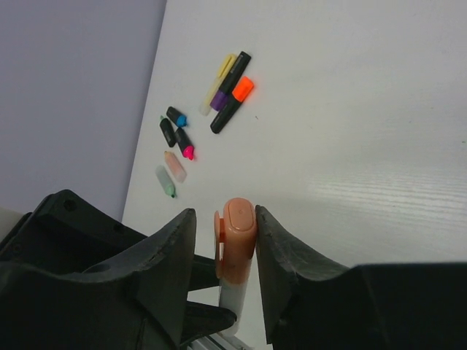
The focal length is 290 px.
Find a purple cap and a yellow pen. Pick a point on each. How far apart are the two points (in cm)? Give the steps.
Purple cap: pixel (220, 100), depth ≈ 47.7 cm
Yellow pen: pixel (205, 109), depth ≈ 52.1 cm
Gap across the image ≈ 2.9 cm
Depth gap = 52.1 - 47.7 = 4.4 cm
Distance = sqrt(gap across the image^2 + depth gap^2) = sqrt(2.9^2 + 4.4^2) = 5.3 cm
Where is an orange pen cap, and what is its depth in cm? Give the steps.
Position in the image: (245, 85)
Opposite edges: (236, 98), (250, 79)
Apparent span = sqrt((250 - 236)^2 + (98 - 79)^2) = 24 px
Actual span ≈ 3.5 cm
Distance = focal length * actual span / apparent span = 290 * 3.5 / 24 = 42.3 cm
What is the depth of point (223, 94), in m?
0.475
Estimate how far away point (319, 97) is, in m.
0.348
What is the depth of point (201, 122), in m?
0.542
